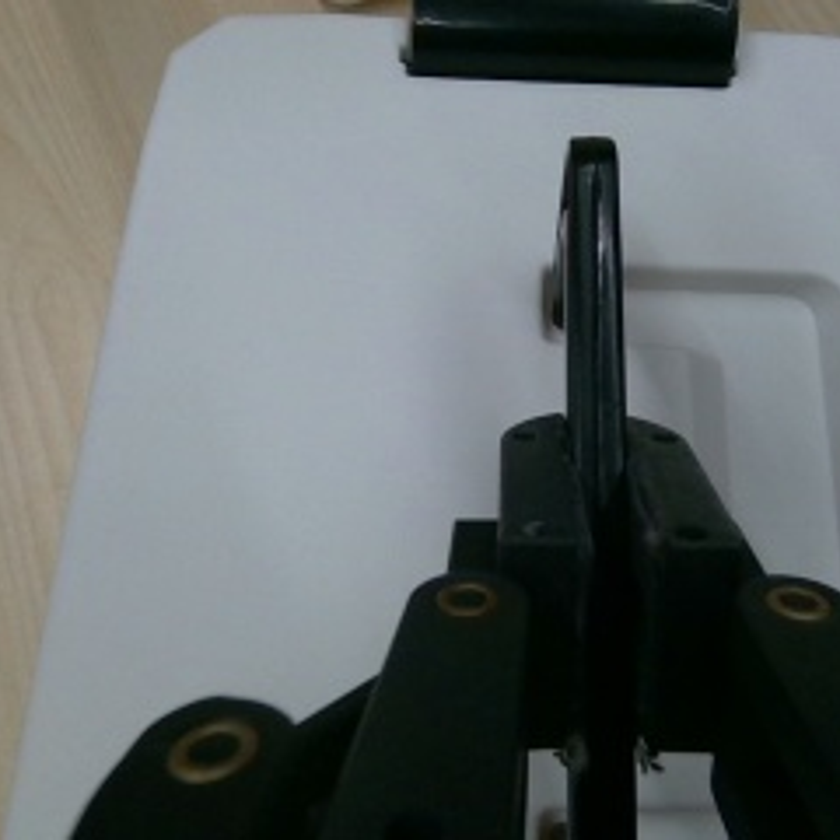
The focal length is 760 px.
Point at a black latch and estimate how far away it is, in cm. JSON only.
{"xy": [628, 43], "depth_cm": 14.8}
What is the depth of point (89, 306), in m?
0.193
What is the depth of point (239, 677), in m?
0.105
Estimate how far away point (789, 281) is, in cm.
13.9
